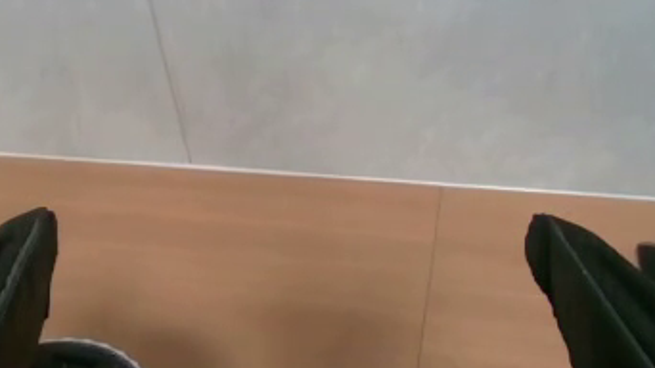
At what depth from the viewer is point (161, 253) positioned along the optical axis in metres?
0.719

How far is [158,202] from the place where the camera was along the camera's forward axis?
0.798 m

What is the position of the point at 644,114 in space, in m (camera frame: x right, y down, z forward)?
(0.313, -0.067, 0.676)

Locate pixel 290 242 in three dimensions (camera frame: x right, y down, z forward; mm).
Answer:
(-45, 68, 719)

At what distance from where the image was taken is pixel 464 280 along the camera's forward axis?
662mm

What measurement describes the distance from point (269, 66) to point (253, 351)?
12.26 inches

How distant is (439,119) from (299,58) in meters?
0.167

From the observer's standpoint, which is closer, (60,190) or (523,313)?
(523,313)

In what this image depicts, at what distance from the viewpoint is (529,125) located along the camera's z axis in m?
0.703

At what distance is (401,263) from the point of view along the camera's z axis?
0.683m

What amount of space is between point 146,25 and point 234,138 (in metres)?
0.170

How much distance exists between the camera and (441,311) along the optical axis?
0.630 metres

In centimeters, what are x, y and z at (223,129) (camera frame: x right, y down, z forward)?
(-13.1, -6.6, 77.1)

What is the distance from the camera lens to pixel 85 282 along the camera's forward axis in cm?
68.8

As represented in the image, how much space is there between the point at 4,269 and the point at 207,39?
62.6 cm

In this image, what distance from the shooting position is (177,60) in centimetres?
71.8

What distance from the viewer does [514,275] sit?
662 mm

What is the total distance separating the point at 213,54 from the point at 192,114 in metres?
0.091

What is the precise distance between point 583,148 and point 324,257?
0.983 feet
